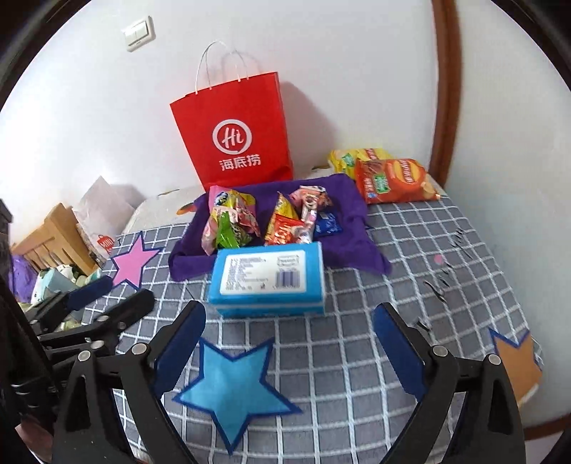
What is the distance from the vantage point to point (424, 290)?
0.286 m

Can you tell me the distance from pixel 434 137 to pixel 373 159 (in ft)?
0.919

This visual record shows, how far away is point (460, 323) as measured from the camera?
0.235 m

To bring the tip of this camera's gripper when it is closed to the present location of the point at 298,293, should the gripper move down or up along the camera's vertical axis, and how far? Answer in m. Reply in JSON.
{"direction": "down", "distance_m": 0.025}

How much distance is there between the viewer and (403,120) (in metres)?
0.500

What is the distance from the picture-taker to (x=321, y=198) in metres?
0.389

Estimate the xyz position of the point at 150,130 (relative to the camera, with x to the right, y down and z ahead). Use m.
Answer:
(-0.396, -0.317, 0.470)

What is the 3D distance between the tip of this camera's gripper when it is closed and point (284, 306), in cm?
15.5

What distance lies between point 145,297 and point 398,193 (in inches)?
18.12

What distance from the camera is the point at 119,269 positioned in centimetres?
40.8

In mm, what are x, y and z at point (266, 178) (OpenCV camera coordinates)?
(-54, -149, 496)

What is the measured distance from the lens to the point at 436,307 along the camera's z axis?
0.264m

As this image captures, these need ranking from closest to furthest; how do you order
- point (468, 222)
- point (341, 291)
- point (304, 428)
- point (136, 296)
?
point (136, 296) → point (304, 428) → point (341, 291) → point (468, 222)

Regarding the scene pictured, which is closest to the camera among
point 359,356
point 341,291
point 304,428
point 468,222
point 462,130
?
point 304,428

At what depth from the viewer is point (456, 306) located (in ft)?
0.835

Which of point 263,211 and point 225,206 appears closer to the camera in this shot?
point 225,206

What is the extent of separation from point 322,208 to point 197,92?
0.349 meters

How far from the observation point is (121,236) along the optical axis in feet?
1.573

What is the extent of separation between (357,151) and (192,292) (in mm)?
482

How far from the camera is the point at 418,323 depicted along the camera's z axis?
25.6 centimetres

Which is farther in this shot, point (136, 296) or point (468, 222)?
point (468, 222)

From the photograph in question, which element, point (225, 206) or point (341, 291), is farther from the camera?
point (225, 206)

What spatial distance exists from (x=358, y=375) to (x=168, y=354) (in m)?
0.236

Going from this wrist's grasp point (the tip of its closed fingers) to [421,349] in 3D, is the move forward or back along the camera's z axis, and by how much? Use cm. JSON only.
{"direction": "back", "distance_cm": 6.3}

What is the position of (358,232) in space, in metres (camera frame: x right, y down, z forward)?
(0.111, -0.016, 0.344)

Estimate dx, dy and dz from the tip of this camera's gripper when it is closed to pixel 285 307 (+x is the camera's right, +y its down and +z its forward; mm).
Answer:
(-7, 49, 151)

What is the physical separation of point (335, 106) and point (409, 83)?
234mm
